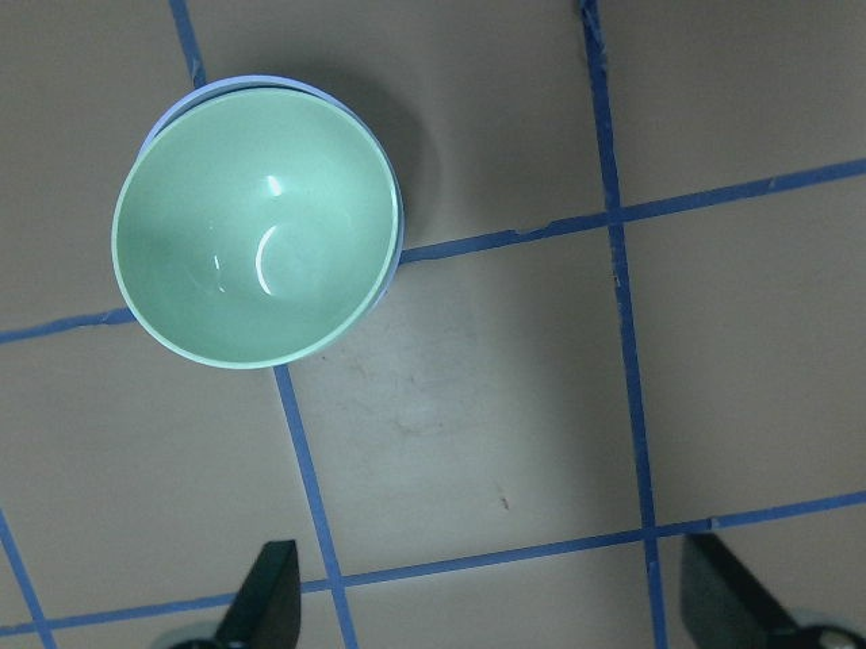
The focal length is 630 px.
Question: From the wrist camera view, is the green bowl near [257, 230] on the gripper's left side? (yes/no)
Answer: yes

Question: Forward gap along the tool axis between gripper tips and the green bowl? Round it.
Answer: It's 25cm.

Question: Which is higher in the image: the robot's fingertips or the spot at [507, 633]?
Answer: In the image, the robot's fingertips appear higher than the spot at [507, 633].

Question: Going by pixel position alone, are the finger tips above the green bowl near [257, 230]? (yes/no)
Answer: No.

